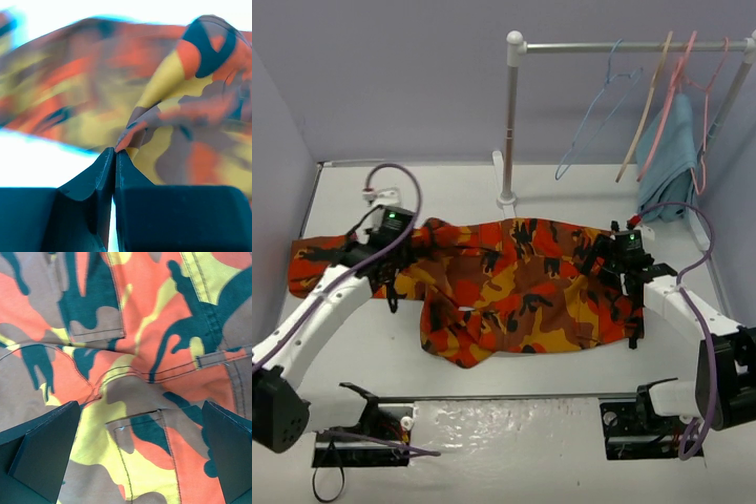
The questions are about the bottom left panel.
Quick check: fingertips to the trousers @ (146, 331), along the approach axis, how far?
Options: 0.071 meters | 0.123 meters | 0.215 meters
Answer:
0.071 meters
